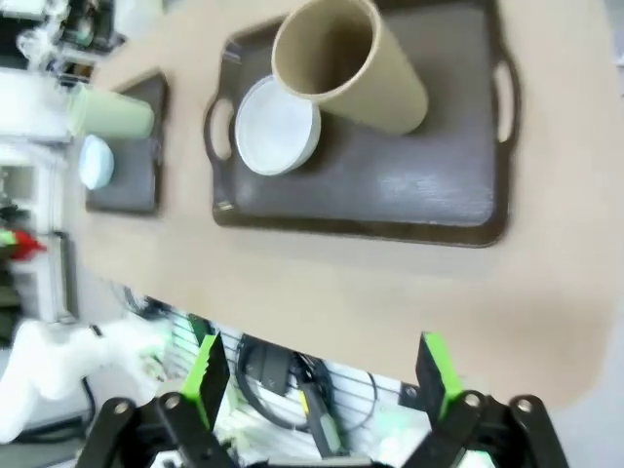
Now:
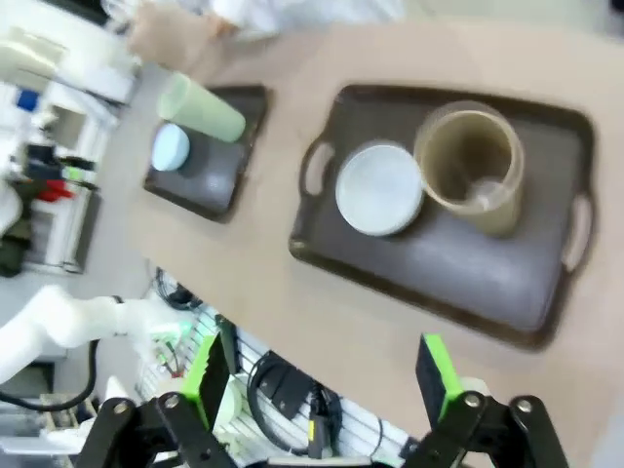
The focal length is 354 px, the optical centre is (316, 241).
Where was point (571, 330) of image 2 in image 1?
[533, 211]
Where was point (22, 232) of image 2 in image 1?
[10, 299]
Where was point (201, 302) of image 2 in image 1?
[170, 306]
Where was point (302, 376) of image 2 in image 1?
[279, 349]
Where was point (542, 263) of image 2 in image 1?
[474, 147]
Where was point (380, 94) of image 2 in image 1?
[262, 36]
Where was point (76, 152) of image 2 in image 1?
[34, 204]
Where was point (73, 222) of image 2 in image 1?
[54, 273]
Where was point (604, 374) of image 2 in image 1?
[590, 253]
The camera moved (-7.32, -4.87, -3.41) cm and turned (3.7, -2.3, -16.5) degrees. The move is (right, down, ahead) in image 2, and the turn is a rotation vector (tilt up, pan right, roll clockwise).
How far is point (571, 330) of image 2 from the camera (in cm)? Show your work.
Same point in image 1: (533, 211)
Lens distortion: too large to triangulate
Depth by eye ≈ 32.0 cm
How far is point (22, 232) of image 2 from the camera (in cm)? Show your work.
Same point in image 1: (10, 299)
Lens distortion: too large to triangulate
Depth by eye ≈ 278.3 cm
